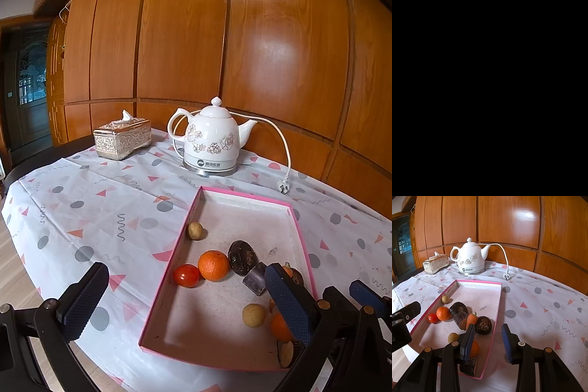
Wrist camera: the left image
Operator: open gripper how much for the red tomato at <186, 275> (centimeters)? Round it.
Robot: It's about 3 centimeters across.
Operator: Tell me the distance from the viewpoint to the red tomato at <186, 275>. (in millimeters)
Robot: The depth is 201 millimeters.
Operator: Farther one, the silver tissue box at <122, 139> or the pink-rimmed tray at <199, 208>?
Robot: It's the silver tissue box.
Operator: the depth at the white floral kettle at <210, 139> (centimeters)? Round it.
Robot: It's about 41 centimeters away.
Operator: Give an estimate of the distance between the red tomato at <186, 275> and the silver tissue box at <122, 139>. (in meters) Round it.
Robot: Close to 0.44 meters.
